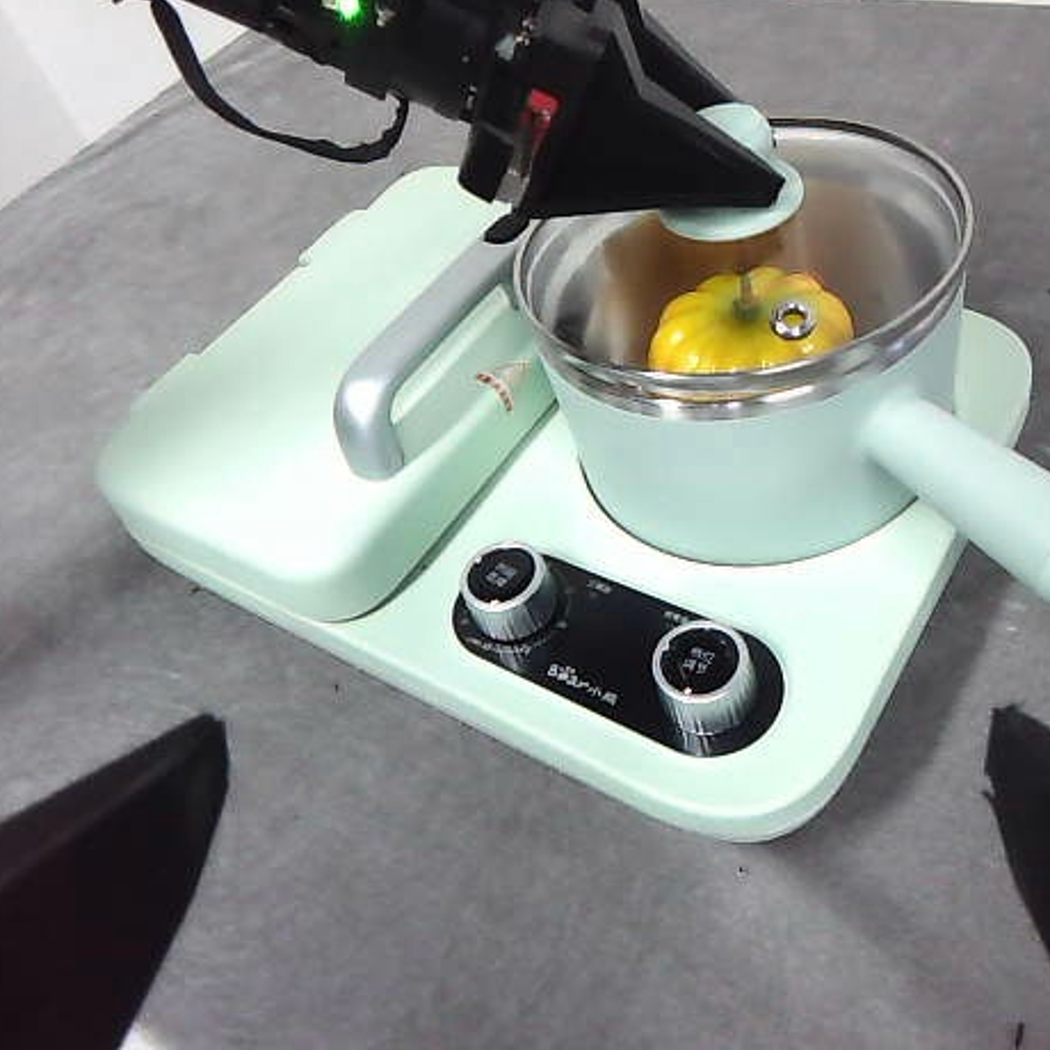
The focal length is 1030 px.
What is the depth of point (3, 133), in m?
1.438
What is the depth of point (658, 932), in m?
0.359
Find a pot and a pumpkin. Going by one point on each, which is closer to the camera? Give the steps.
Pot: pixel (768, 469), depth ~ 34.3 cm
Pumpkin: pixel (736, 334), depth ~ 37.8 cm
Comparison: 34.3 < 37.8
Closer: pot
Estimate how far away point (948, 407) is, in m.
0.375
